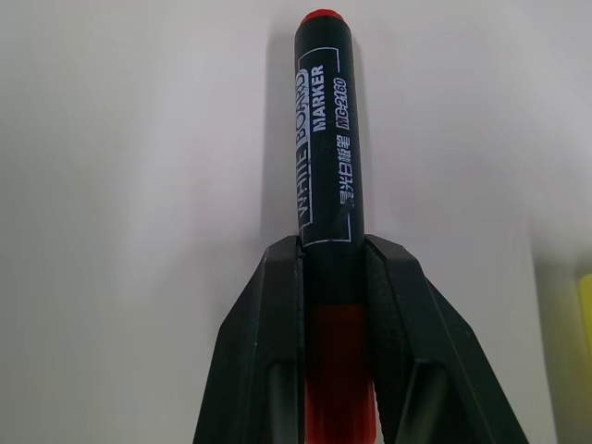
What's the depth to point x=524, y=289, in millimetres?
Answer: 110 mm
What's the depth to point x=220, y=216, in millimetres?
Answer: 110 mm
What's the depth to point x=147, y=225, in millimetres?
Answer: 109 mm
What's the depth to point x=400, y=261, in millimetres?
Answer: 75 mm
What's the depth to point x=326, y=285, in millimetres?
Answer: 84 mm
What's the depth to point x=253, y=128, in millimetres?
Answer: 118 mm
